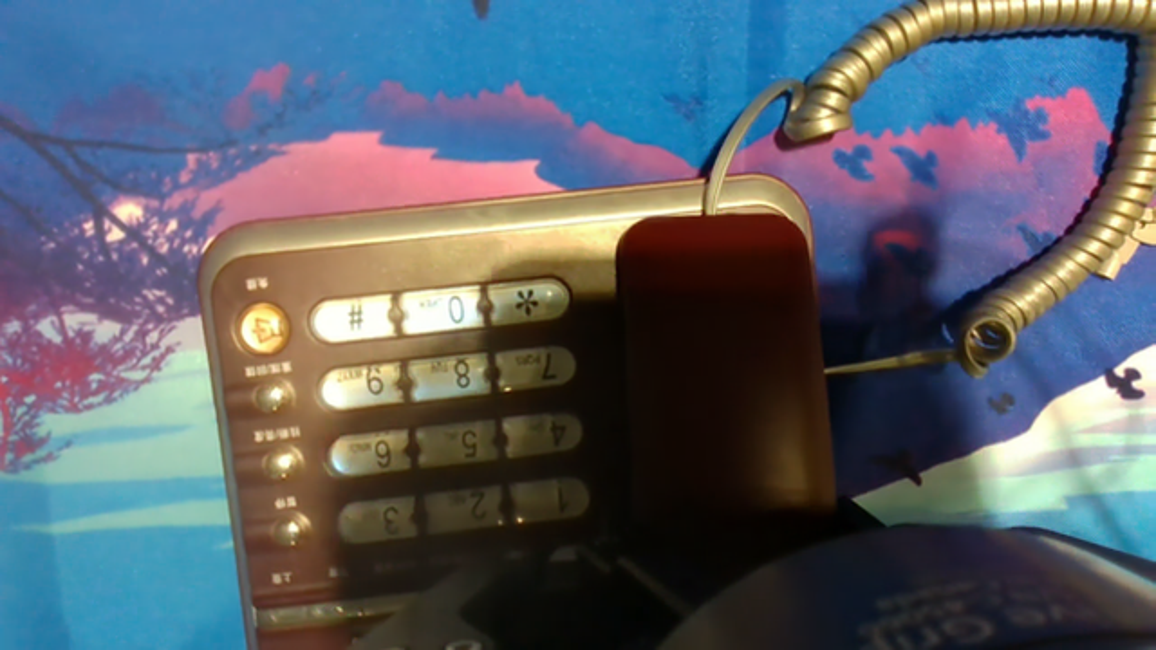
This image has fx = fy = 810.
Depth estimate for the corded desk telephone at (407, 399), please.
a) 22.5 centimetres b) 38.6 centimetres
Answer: a) 22.5 centimetres
